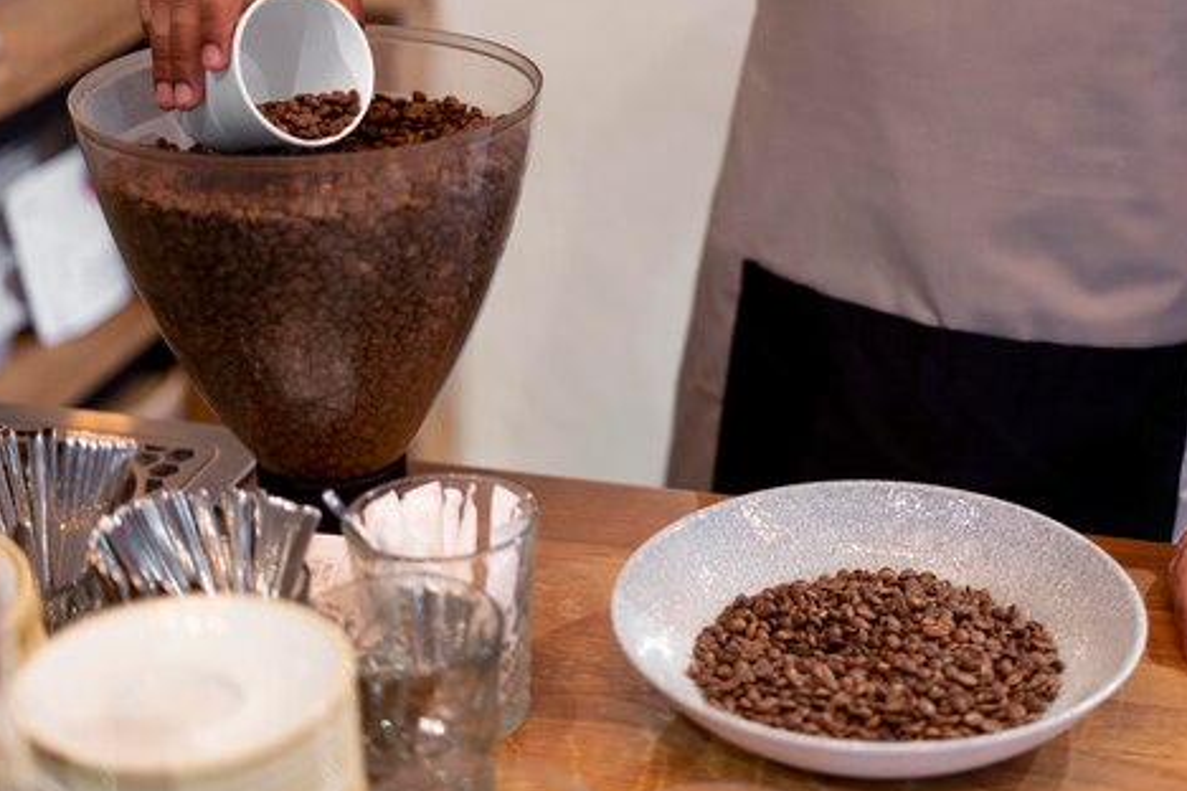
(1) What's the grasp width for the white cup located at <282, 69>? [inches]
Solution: roughly 2.8 in
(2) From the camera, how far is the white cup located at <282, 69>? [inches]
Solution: roughly 53.4 in
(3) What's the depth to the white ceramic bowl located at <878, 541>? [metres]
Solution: roughly 1.349 m
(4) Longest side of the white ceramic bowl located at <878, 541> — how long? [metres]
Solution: roughly 0.230 m
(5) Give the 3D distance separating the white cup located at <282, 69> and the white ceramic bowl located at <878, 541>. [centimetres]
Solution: roughly 33.9 cm
